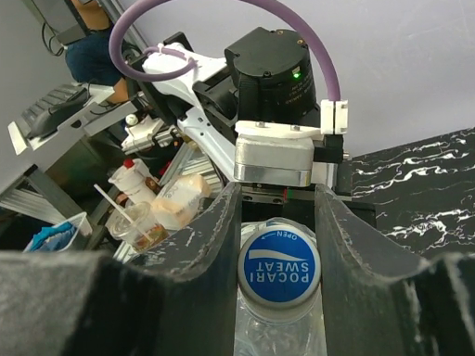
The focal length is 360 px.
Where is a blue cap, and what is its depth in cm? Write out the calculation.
Pixel: (279, 258)
Opposite edges: (279, 223), (279, 308)
Size in pixels = 308 - 223 = 85 px
Physical size ≈ 2.6 cm
Distance = focal length * physical size / size in pixels = 360 * 2.6 / 85 = 11.0 cm
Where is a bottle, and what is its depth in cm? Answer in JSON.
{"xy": [279, 320], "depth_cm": 11.5}
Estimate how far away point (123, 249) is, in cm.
92.1
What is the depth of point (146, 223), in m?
0.801
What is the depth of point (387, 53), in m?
0.730
